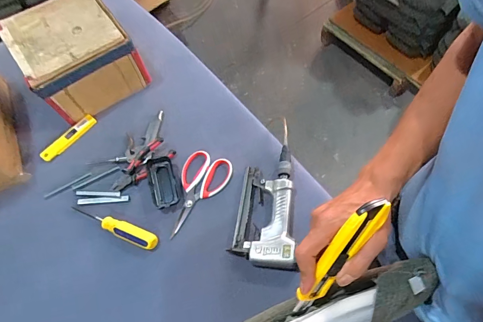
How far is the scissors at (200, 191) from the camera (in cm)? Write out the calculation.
Edge pixels: (171, 233), (232, 173)
True size across the line of sight ~ 17.5 cm
Size in the image = sqrt((232 - 171)**2 + (233 - 173)**2) = 86 px
Focal length ~ 320 px
Depth = focal length * true size / size in the image = 320 * 17.5 / 86 = 65.1 cm
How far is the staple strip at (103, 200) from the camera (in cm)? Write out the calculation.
Edge pixels: (76, 202), (129, 198)
True size across the line of sight ~ 10.7 cm
Size in the image = sqrt((129 - 76)**2 + (202 - 198)**2) = 53 px
Depth = focal length * true size / size in the image = 320 * 10.7 / 53 = 64.6 cm
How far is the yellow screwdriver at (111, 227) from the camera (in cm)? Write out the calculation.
Edge pixels: (73, 207), (157, 245)
True size across the line of sight ~ 18.1 cm
Size in the image = sqrt((157 - 73)**2 + (245 - 207)**2) = 92 px
Depth = focal length * true size / size in the image = 320 * 18.1 / 92 = 63.0 cm
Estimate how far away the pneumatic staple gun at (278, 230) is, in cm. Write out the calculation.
Edge pixels: (284, 118), (288, 270)
True size across the line of sight ~ 29.9 cm
Size in the image = sqrt((288 - 284)**2 + (270 - 118)**2) = 152 px
Depth = focal length * true size / size in the image = 320 * 29.9 / 152 = 62.9 cm
